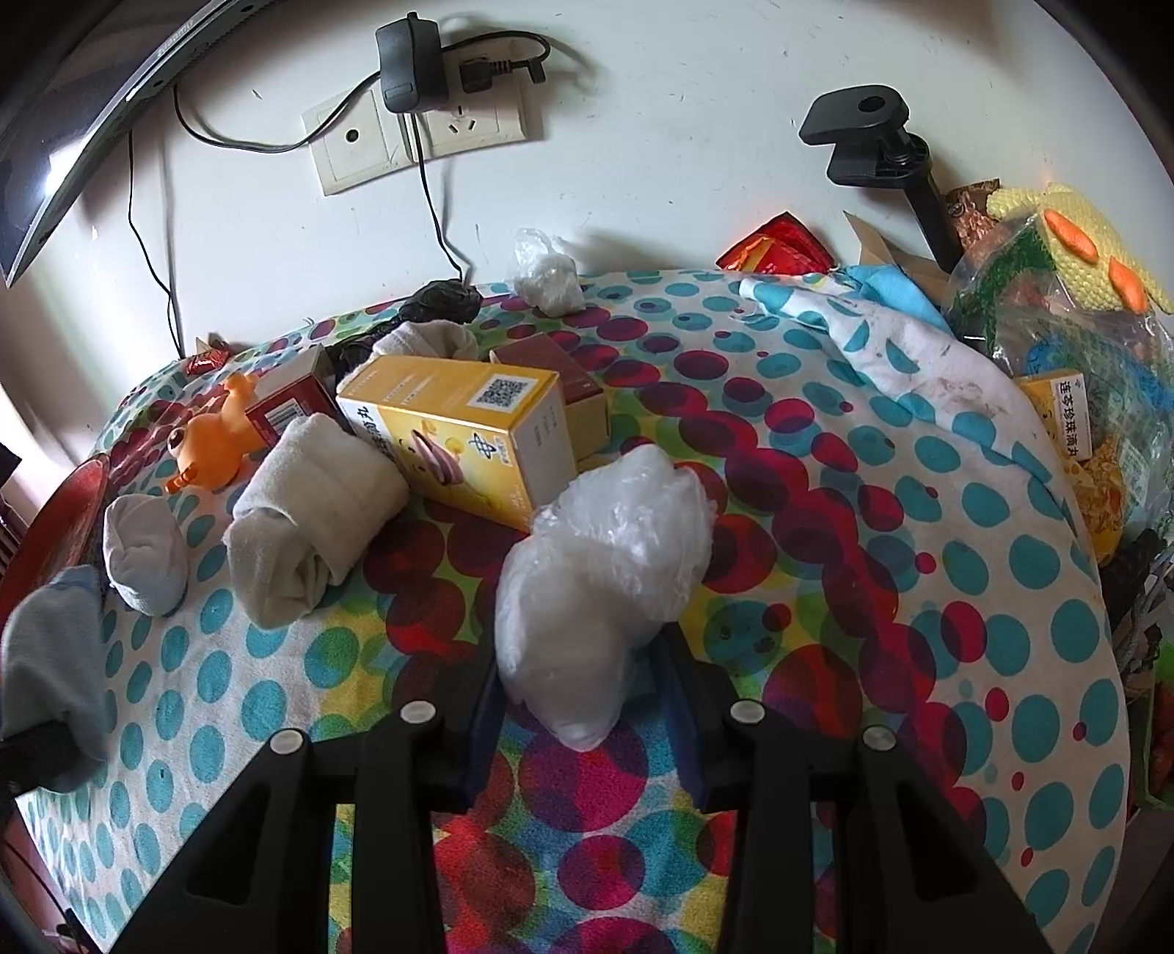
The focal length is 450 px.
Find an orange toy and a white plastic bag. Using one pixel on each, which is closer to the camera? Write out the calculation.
Orange toy: at (210, 445), depth ≈ 18.6 cm
White plastic bag: at (613, 561), depth ≈ 10.2 cm
Comparison: 10.2 < 18.6
Answer: white plastic bag
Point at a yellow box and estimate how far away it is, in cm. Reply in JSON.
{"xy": [478, 439], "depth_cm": 13.1}
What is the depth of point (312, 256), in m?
0.301
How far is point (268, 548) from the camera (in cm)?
12.3
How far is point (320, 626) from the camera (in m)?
0.145
